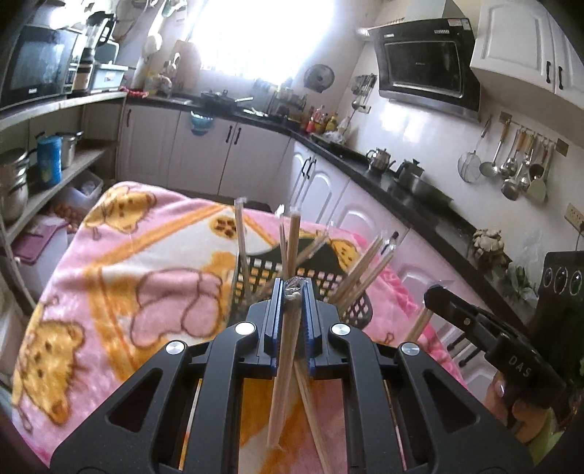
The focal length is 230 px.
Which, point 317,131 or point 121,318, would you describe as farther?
point 317,131

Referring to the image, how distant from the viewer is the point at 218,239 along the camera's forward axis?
468 mm

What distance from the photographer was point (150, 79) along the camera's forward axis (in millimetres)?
1247

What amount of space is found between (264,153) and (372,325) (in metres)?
1.458

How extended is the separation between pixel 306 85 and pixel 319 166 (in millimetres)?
1222

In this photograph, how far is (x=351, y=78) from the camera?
1.847m

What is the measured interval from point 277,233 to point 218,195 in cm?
125.8

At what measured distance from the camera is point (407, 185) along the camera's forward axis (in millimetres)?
1034

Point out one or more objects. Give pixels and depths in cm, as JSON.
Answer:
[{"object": "range hood", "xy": [427, 69], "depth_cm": 89.8}, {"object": "pink blanket", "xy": [109, 276], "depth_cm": 26.6}, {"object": "black slotted utensil basket", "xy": [328, 276], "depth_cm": 31.3}]

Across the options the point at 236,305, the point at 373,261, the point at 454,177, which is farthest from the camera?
the point at 454,177

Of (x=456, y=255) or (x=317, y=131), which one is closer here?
(x=456, y=255)

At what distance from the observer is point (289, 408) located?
22.2 cm

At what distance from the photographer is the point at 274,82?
5.877ft

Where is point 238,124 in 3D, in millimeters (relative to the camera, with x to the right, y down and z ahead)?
(-365, -747, 1404)

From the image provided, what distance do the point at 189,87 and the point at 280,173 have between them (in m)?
1.156

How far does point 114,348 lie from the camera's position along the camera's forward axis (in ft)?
0.626

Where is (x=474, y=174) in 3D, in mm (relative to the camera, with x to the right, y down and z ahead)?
(927, -298, 832)

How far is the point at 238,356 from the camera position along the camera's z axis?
68mm
